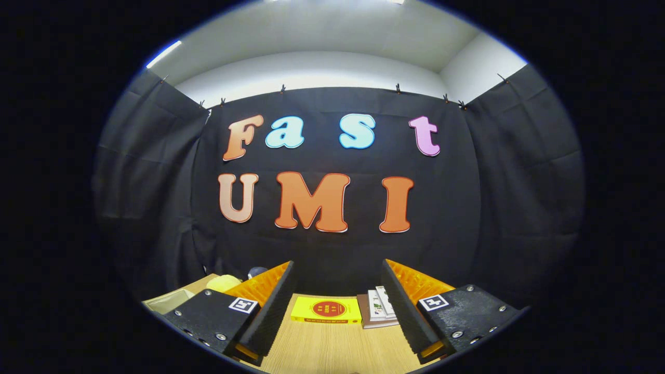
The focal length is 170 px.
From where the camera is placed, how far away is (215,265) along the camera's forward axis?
0.85m

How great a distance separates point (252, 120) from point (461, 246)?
1580mm

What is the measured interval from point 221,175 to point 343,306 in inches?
42.34

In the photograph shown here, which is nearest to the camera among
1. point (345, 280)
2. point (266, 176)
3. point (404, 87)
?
point (345, 280)

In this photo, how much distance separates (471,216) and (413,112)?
787mm

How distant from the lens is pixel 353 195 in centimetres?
81.0

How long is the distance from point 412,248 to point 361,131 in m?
0.75

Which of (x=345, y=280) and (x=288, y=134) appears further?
(x=288, y=134)

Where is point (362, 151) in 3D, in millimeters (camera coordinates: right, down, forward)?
(128, -248, 838)

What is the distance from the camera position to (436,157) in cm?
80.4

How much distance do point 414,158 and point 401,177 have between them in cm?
15.0

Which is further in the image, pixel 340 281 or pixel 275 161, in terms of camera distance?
pixel 275 161

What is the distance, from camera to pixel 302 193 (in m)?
0.83

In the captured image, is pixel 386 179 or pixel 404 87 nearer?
pixel 386 179

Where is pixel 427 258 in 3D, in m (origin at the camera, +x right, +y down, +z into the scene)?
(0.473, 0.391, 0.752)

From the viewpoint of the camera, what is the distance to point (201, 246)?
32.95 inches

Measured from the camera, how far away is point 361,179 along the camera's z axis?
0.82 m

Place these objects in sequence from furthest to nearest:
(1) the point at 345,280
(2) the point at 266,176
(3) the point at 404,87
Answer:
(3) the point at 404,87, (2) the point at 266,176, (1) the point at 345,280

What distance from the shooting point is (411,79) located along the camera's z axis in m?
1.01

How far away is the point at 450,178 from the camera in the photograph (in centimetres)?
78.3

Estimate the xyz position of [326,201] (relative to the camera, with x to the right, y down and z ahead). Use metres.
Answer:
(-0.054, 0.041, 0.815)

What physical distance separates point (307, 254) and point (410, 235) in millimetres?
522

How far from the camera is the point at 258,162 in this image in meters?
0.89
